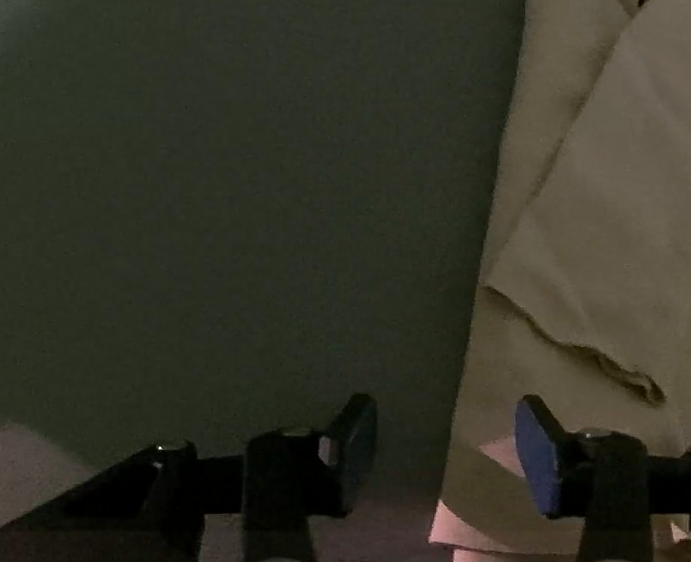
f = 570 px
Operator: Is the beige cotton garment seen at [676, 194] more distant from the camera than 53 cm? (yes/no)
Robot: no
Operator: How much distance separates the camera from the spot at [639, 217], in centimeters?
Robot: 23.3 cm
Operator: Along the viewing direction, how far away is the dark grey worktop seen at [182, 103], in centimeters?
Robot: 22.1 cm
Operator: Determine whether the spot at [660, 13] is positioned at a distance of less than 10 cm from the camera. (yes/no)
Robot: no
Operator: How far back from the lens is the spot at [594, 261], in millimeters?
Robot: 218 mm
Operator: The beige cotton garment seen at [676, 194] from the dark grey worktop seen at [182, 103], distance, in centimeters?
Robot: 23.5 cm
